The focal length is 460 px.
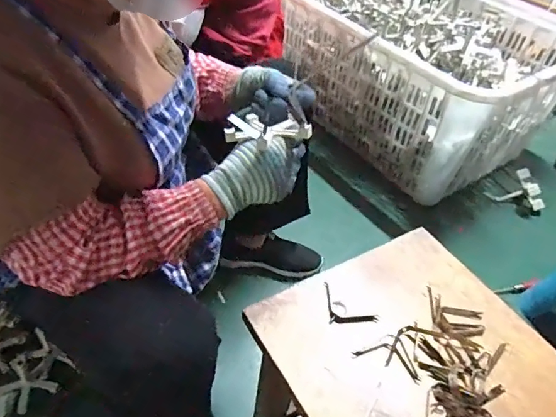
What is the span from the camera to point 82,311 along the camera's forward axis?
89.9 centimetres

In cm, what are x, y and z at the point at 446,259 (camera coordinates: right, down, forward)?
(22.6, 6.8, 63.1)

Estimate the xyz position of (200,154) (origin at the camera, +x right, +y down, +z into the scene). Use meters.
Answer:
(-0.136, -0.094, 0.785)

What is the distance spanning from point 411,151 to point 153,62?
81.4 cm

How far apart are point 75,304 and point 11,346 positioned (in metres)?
0.129

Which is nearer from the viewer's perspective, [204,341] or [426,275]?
[426,275]

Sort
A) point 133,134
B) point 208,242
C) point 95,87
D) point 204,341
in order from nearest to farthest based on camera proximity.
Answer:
point 95,87, point 133,134, point 208,242, point 204,341

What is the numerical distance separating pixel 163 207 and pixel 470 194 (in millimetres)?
1074

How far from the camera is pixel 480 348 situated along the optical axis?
0.535 metres

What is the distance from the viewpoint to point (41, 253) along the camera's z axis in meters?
0.464

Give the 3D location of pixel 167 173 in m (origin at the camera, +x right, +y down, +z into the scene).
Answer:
(-0.143, -0.046, 0.581)

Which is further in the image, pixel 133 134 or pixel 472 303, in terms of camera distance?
pixel 472 303

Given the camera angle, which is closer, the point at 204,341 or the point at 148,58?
the point at 148,58

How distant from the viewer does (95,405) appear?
33.20 inches

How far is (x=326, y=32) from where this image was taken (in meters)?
1.222

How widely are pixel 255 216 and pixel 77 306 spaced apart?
1.337 ft

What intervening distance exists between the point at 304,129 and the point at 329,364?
10.84 inches

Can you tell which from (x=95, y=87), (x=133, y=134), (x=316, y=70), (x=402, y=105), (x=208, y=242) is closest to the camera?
(x=95, y=87)

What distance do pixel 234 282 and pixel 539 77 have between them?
81.1 centimetres

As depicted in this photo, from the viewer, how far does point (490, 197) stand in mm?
1343

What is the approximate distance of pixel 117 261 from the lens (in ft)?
1.657

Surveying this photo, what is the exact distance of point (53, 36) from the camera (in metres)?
0.422

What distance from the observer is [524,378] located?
517 millimetres
